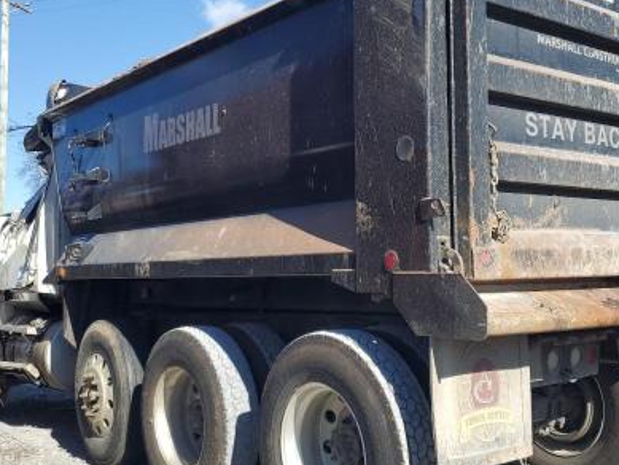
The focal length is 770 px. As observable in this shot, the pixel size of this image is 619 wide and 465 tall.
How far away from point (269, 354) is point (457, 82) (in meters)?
2.02

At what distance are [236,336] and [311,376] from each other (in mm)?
1107

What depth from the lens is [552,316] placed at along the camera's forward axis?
3221 mm

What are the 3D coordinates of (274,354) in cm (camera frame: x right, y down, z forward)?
(-20, 71, 454)

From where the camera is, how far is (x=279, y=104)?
4356 millimetres

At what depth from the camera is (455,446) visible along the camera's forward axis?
3239 millimetres

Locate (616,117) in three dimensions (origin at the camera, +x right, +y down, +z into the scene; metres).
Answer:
(1.65, -0.62, 4.05)

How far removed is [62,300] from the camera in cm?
659

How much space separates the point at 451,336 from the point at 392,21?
4.67ft

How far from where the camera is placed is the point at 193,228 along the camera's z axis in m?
5.08

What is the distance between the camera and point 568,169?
375cm

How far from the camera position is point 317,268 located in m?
3.83

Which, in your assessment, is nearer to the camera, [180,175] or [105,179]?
[180,175]

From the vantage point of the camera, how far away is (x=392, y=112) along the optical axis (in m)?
3.43

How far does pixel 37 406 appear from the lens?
8994 millimetres

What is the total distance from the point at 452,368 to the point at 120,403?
3.03 m

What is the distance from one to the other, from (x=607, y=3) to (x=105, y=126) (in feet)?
12.9

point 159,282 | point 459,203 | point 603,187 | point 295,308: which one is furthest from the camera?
point 159,282

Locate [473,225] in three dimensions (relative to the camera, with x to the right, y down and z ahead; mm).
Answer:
(691, -30, 3219)

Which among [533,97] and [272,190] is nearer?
[533,97]

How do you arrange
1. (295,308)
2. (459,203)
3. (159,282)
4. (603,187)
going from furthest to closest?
(159,282) > (295,308) > (603,187) > (459,203)

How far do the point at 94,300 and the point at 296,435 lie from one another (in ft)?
9.91

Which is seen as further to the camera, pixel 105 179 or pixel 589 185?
pixel 105 179
